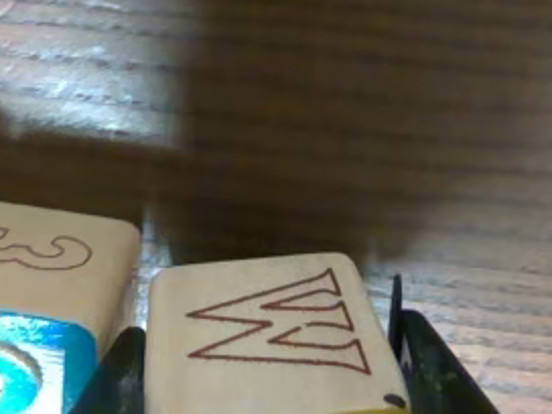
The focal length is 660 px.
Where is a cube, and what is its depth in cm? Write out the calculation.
Location: (277, 408)
Opposite edges: (147, 382), (402, 382)
Size in pixels = 402 - 147 = 255 px
Real size ≈ 2.9 cm
Depth = focal length · real size / size in pixels = 660 · 2.9 / 255 = 7.5 cm
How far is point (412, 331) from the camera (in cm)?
8.3
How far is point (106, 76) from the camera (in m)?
0.102
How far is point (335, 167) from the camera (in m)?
0.106
